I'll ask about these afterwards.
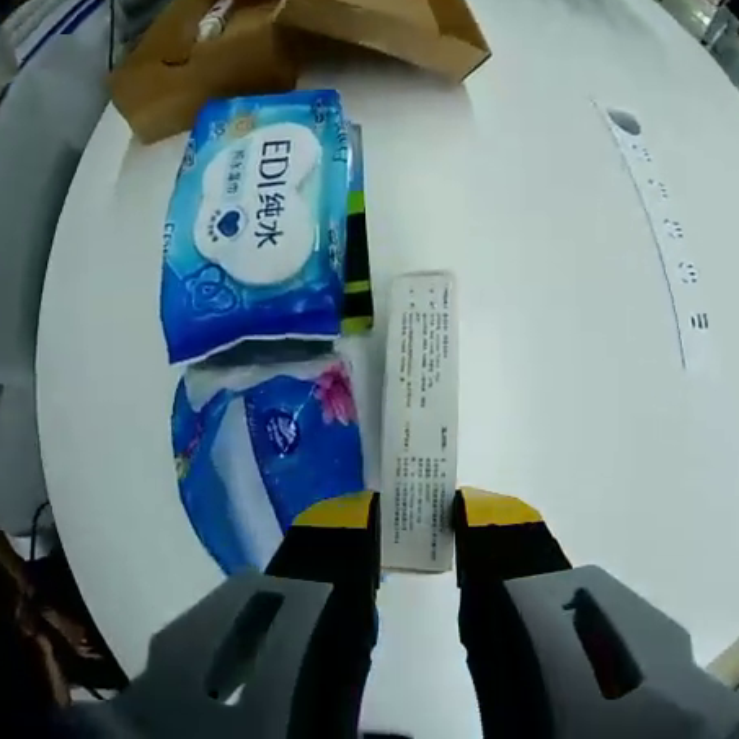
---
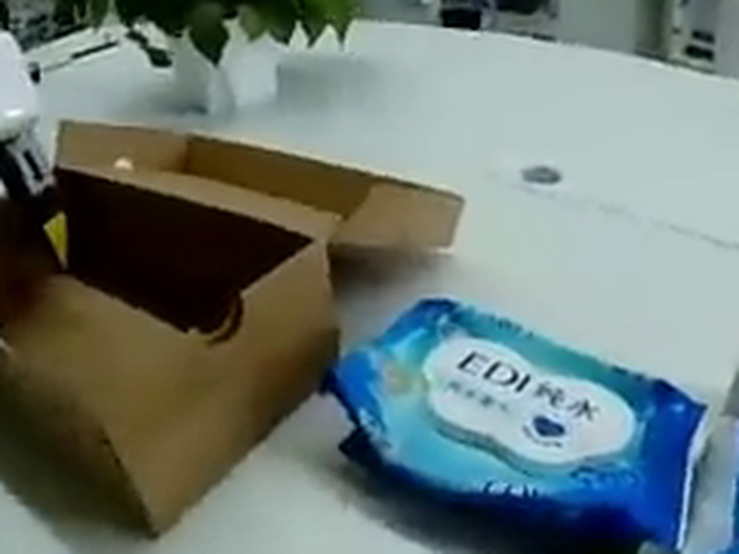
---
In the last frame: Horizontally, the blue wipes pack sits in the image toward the right.
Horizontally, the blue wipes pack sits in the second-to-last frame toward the left.
